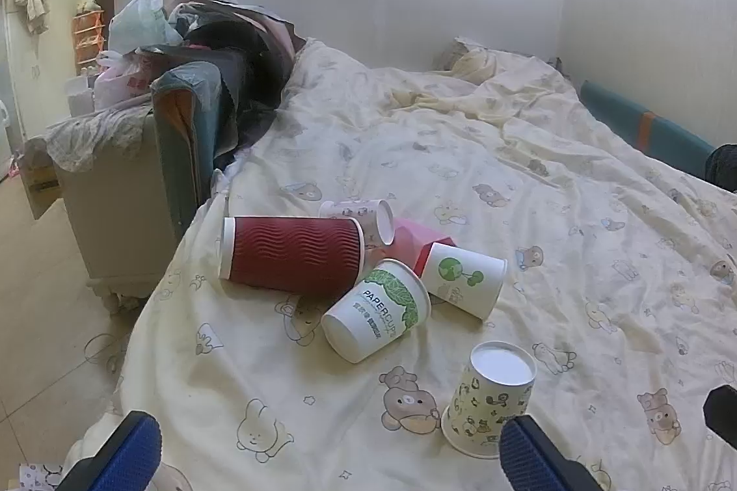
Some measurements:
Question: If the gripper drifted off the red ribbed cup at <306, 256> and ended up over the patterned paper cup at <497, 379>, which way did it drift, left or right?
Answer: Right

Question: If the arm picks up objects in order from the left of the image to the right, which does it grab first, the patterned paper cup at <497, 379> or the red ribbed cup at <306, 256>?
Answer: The red ribbed cup

